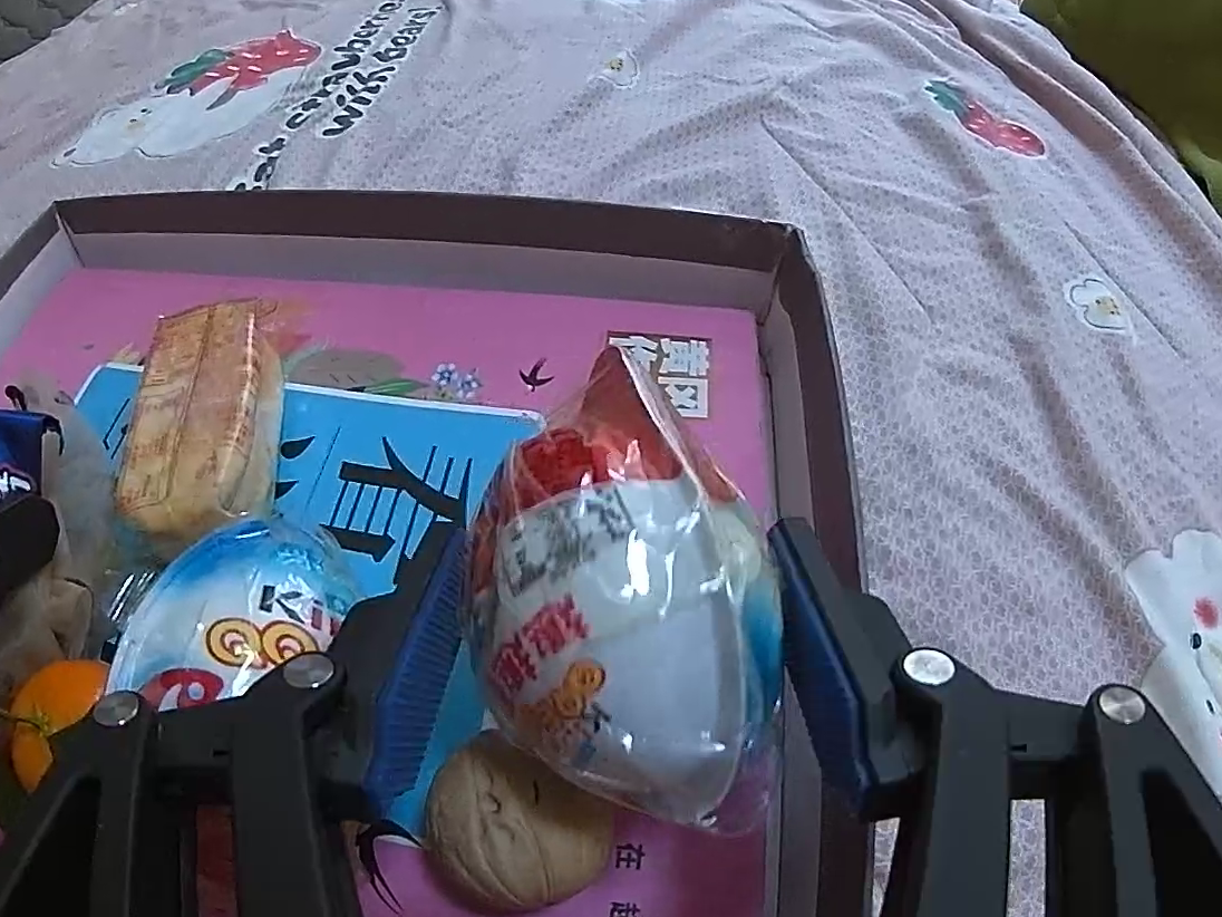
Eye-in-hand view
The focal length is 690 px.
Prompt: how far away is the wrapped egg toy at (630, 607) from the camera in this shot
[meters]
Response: about 0.087 meters

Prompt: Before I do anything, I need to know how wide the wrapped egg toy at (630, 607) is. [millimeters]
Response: about 48 millimeters

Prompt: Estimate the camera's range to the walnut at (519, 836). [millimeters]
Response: about 90 millimeters

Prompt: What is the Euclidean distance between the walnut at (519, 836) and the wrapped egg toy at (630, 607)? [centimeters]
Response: about 4.8 centimeters

